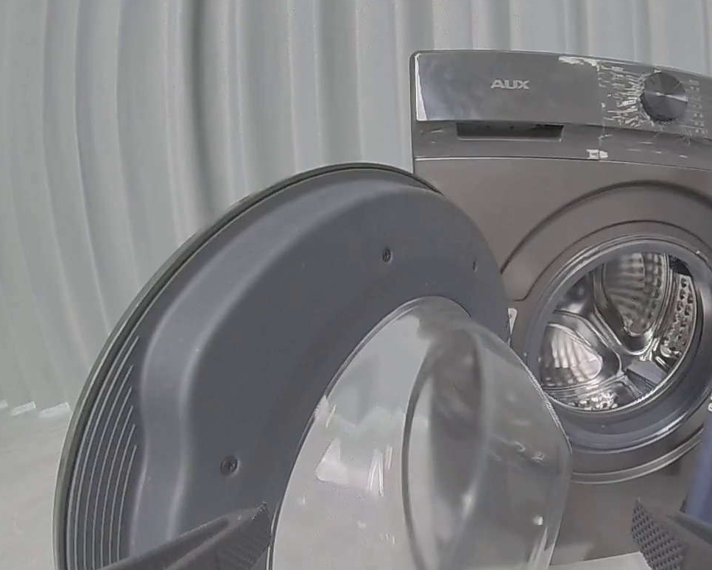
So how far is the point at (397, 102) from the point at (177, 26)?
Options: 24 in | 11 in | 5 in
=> 24 in
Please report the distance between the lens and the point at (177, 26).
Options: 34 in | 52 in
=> 34 in
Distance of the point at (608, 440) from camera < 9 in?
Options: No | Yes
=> No
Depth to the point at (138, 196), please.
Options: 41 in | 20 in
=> 41 in
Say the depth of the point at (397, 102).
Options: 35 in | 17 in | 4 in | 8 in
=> 35 in
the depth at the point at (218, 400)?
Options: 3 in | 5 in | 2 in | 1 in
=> 5 in
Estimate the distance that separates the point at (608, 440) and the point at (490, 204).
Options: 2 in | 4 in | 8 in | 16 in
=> 16 in
